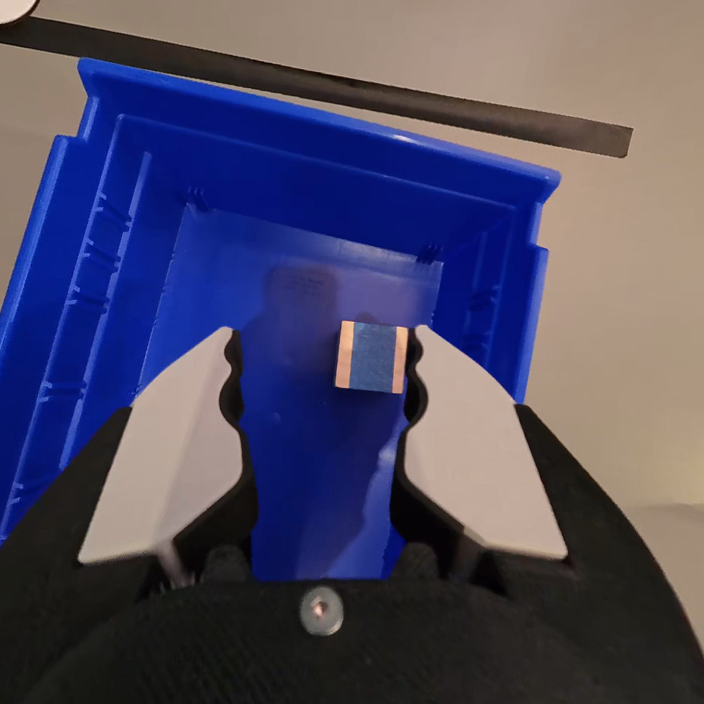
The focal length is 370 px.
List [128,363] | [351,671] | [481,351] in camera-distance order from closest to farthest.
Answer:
1. [351,671]
2. [481,351]
3. [128,363]

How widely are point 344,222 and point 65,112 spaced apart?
212mm

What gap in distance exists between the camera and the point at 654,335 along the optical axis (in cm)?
28.1

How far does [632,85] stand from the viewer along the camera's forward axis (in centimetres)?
29.2

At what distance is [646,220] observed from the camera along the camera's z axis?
0.939 feet

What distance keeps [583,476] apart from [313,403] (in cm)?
18.6

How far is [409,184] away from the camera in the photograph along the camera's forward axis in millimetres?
190

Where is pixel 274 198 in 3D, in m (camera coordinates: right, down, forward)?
(-0.048, -0.094, 0.224)

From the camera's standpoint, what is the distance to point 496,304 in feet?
0.615

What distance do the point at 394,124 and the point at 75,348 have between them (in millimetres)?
251

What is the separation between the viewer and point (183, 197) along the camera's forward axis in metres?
0.241

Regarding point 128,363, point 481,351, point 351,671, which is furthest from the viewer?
point 128,363

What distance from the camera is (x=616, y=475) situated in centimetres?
27.1

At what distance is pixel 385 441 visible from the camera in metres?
0.252

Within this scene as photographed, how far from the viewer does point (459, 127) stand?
276 millimetres

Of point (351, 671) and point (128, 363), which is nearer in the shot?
point (351, 671)

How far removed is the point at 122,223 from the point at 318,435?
0.168 metres

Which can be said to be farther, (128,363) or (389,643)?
(128,363)

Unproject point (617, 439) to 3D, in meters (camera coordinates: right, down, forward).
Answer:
(0.182, 0.060, 0.273)

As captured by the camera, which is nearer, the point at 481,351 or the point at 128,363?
the point at 481,351

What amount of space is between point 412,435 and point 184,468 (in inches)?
1.91

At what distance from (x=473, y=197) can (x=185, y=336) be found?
0.626 feet

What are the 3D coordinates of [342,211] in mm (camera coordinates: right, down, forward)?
(-7, -85, 224)
